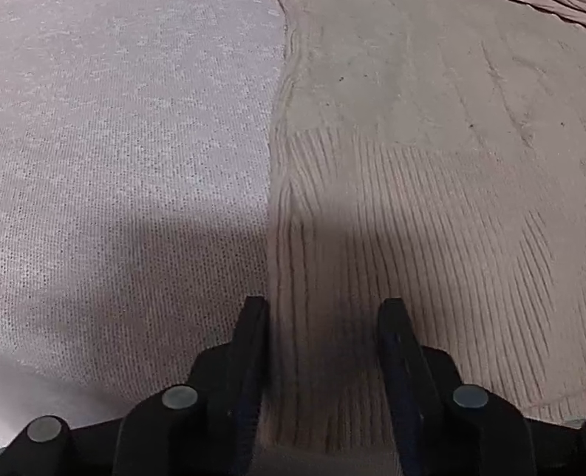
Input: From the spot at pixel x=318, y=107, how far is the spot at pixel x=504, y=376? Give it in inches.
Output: 4.7in
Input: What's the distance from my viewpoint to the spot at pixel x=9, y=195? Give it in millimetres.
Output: 139mm
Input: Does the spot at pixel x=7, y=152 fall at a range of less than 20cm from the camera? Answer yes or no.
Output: Yes
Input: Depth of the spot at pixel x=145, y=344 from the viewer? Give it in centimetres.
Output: 12.1cm
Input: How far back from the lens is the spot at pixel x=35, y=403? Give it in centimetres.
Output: 10.7cm
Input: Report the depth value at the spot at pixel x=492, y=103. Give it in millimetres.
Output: 189mm
